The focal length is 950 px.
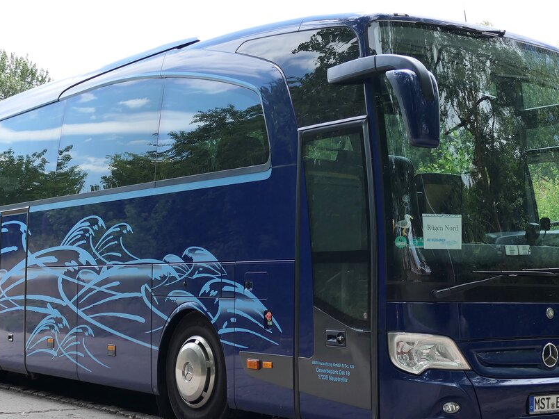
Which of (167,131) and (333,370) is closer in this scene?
(333,370)

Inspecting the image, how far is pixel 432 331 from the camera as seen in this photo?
687cm

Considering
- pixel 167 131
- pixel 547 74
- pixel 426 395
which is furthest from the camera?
pixel 167 131

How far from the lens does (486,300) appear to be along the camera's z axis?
23.1ft

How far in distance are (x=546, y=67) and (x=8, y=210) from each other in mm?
7842

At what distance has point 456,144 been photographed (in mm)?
7190

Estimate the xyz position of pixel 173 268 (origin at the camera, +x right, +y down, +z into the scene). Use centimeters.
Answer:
(-104, 58, 930)

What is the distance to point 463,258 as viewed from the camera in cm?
700

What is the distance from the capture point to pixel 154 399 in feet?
39.3

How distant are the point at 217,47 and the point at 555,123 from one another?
134 inches

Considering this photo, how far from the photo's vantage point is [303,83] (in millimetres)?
7936

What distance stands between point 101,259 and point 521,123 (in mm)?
5064

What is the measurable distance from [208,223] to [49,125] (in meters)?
4.37

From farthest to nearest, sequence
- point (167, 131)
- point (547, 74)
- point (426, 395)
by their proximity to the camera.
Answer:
point (167, 131) > point (547, 74) > point (426, 395)

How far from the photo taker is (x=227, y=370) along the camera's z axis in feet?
27.8

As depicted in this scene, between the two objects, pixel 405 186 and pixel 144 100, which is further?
pixel 144 100

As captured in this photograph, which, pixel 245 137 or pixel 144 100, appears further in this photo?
pixel 144 100

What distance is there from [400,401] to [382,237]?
1.19 m

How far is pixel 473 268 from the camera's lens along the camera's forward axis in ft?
23.0

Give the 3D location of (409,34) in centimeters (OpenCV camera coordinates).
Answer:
(102, -137, 742)

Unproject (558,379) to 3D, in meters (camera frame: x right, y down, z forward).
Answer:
(2.15, 1.31, 7.27)

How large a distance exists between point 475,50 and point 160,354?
428 cm

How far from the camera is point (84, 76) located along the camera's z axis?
11944 mm
